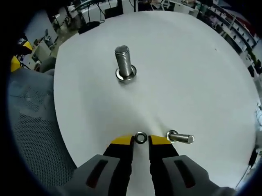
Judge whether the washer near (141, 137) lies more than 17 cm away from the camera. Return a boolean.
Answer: False
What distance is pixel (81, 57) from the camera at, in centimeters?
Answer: 18.9 cm
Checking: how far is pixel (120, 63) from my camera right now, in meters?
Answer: 0.112 m
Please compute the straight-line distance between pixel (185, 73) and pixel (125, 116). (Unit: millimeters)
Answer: 152 mm
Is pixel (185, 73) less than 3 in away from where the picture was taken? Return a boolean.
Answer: False
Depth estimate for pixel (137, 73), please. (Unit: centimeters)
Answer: 16.1 cm
